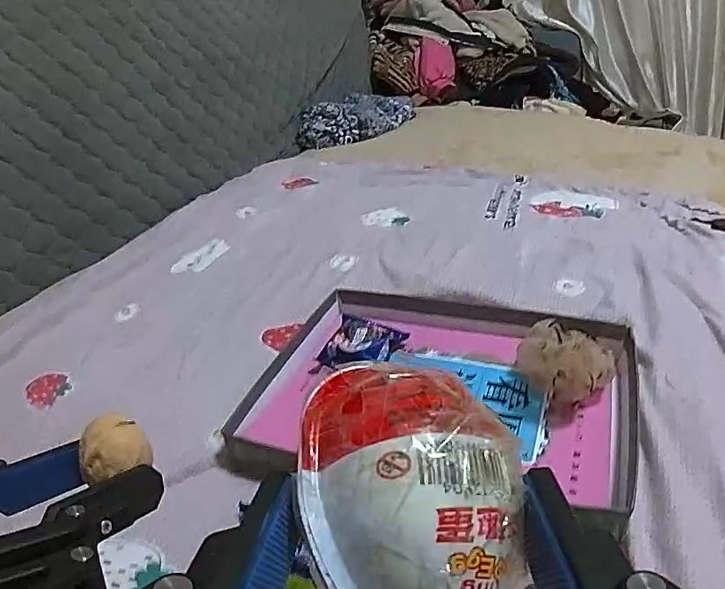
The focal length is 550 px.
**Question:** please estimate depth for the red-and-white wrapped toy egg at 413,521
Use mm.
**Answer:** Roughly 93 millimeters from the viewpoint.

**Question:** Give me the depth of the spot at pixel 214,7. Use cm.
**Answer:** 107.7 centimeters or so.

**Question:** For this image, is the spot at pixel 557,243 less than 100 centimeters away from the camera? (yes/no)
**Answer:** yes

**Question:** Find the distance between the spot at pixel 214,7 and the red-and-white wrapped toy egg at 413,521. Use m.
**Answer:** It comes to 1.251 meters.

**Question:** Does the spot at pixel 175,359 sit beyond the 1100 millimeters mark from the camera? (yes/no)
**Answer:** no

